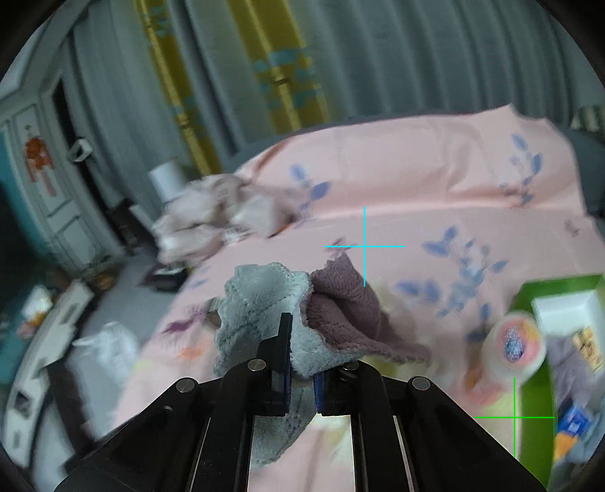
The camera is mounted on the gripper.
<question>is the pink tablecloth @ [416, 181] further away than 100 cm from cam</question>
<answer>no</answer>
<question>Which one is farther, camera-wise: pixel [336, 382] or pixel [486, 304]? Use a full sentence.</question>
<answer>Of the pair pixel [336, 382] and pixel [486, 304], the one farther out is pixel [486, 304].</answer>
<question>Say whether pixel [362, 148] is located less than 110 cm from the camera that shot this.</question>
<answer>yes</answer>
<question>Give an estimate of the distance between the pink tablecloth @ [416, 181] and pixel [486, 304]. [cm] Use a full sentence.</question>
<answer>A string stretched from the pink tablecloth @ [416, 181] to pixel [486, 304] would measure 32.5 cm.</answer>
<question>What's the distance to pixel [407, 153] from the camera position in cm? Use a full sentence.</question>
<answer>The picture puts pixel [407, 153] at a depth of 45.0 cm.</answer>
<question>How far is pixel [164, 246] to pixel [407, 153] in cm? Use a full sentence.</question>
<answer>A string stretched from pixel [164, 246] to pixel [407, 153] would measure 64.0 cm.</answer>
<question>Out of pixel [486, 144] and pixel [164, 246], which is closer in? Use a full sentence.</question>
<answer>Pixel [486, 144] and pixel [164, 246] differ in depth, and the closer of them is pixel [486, 144].</answer>
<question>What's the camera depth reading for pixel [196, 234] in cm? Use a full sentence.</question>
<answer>The depth at pixel [196, 234] is 53.7 cm.</answer>
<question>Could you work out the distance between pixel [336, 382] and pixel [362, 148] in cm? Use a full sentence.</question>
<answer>Pixel [336, 382] and pixel [362, 148] are 52.8 cm apart.</answer>
